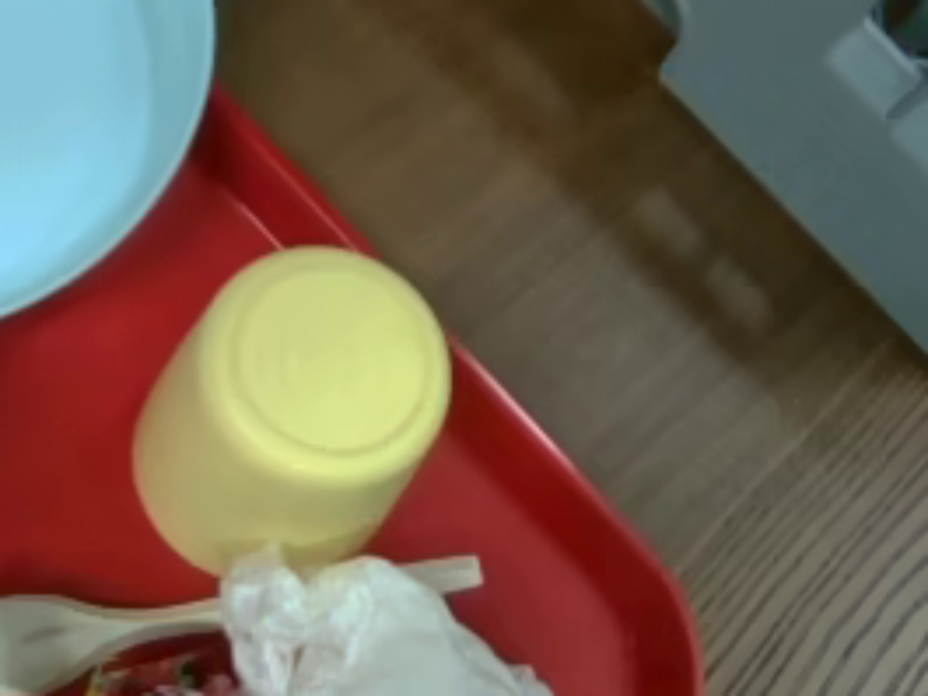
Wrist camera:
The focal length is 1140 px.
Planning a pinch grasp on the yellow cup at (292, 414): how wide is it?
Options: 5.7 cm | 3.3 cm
5.7 cm
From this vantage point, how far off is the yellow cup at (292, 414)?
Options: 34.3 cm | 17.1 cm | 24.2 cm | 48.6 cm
24.2 cm
